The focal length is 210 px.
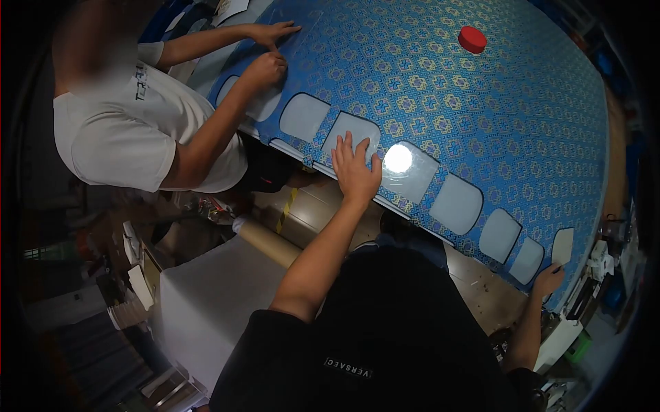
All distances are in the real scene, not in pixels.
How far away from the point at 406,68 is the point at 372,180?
323mm

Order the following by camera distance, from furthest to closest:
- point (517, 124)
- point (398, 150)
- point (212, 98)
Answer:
point (398, 150) → point (212, 98) → point (517, 124)

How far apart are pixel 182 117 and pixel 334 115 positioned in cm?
39.8

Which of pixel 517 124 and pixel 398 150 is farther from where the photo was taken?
pixel 398 150

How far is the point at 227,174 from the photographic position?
620 millimetres

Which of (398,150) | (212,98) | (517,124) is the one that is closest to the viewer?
(517,124)

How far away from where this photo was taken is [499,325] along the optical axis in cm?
107.0

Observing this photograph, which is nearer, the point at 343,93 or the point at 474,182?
the point at 474,182

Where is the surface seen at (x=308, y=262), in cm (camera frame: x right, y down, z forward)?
(-4.1, 11.3, 38.9)

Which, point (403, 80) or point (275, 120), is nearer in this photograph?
point (403, 80)

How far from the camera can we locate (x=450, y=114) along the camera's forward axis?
1.412 feet

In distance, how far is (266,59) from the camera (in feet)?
1.35

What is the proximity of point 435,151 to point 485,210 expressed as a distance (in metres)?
0.20

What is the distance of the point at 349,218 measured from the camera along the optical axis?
1.480 feet

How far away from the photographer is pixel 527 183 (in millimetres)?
379

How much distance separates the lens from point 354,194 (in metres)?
0.46

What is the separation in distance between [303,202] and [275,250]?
1.336ft

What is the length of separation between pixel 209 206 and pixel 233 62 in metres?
1.16

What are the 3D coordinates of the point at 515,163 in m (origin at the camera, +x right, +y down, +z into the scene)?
(0.486, -0.105, 0.388)

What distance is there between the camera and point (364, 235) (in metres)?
1.44

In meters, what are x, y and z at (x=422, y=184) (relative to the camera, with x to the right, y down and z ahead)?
(0.219, -0.045, 0.469)

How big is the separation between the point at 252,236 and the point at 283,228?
0.26m

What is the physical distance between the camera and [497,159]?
1.324 ft
